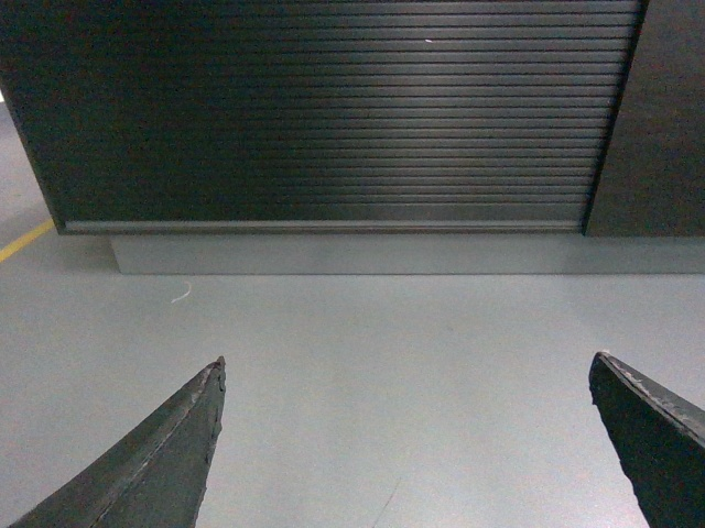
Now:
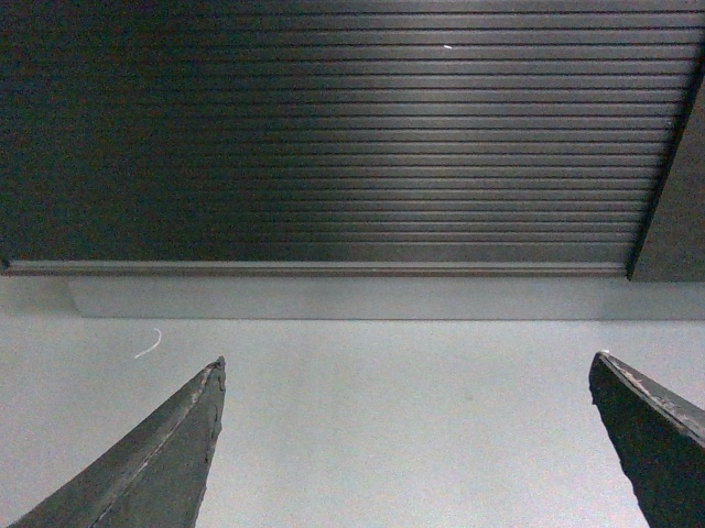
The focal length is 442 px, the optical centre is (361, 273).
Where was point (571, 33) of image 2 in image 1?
[527, 29]
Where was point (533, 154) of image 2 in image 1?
[501, 128]
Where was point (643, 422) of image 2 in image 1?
on the gripper
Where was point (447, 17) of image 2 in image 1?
[429, 15]
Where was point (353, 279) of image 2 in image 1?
[352, 238]
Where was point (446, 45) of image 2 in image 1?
[427, 39]
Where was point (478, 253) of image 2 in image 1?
[458, 213]
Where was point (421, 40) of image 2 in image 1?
[408, 34]
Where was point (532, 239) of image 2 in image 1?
[502, 200]
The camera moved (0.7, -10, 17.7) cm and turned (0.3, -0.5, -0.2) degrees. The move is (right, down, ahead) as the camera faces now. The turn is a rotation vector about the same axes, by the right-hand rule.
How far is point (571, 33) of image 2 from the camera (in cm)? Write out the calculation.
Same point in image 1: (527, 29)
Lens distortion: small
Corrected for the turn = (527, 29) rotated by (-0.3, 0.5, 0.2) degrees = (532, 32)
Disparity in x = 532 - 571 = -39 px
Pixels from centre = 532 - 361 = 171 px
Depth = (focal length * move right - pixels from centre * move ahead) / disparity = (442 * 0.7 - 171 * 17.7) / (-39) = (309.4 - 3026.7) / (-39) = -2717.3 / (-39) = 69.7 cm
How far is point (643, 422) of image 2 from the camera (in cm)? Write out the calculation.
Same point in image 1: it moves with the camera, so can't triangulate
Estimated depth ≈ 8.2 cm
